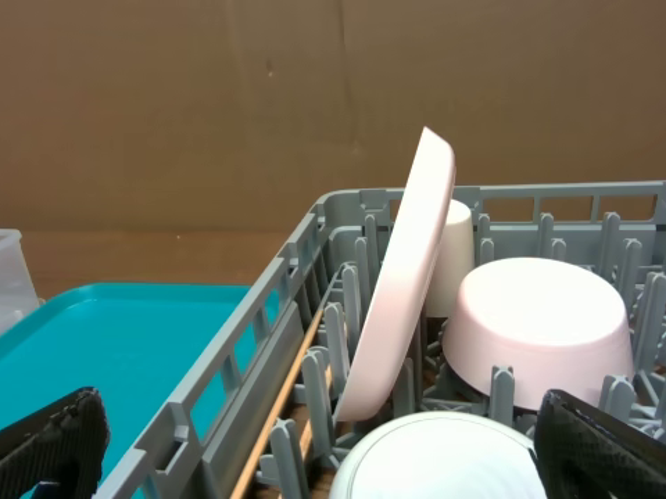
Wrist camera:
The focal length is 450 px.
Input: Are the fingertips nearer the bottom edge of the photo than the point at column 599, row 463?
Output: No
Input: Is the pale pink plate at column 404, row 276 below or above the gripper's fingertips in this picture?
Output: Above
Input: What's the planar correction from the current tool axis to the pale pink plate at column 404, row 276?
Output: Right by 3.9 cm, down by 2.9 cm
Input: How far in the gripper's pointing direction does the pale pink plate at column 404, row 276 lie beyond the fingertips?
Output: Around 11.5 cm
